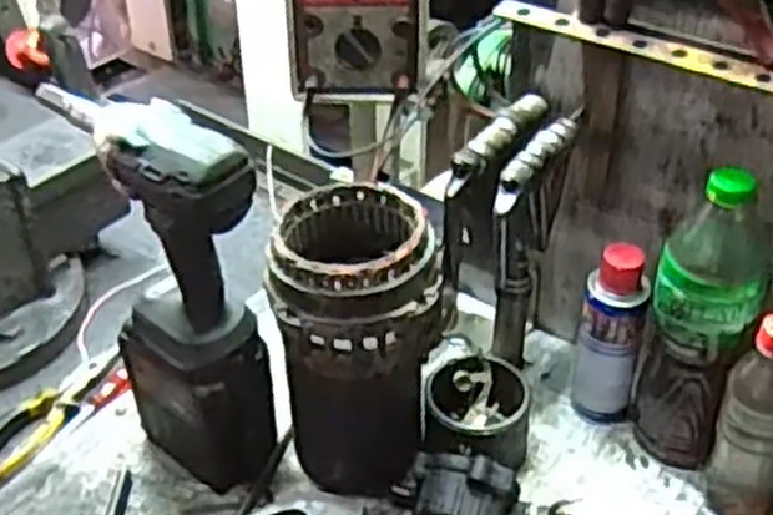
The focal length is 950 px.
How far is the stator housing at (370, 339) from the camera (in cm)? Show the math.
Edges: (328, 185), (385, 494)
True size across the view ≈ 25.6 cm
Size in the image = √((385 − 328)² + (494 − 185)²) = 314 px
Distance = focal length × true size / size in the image = 950 × 25.6 / 314 = 77.5 cm
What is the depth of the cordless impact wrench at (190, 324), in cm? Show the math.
Edges: (131, 103), (252, 482)
True size across the view ≈ 32.3 cm
Size in the image = √((252 − 131)² + (482 − 103)²) = 398 px
Distance = focal length × true size / size in the image = 950 × 32.3 / 398 = 77.1 cm
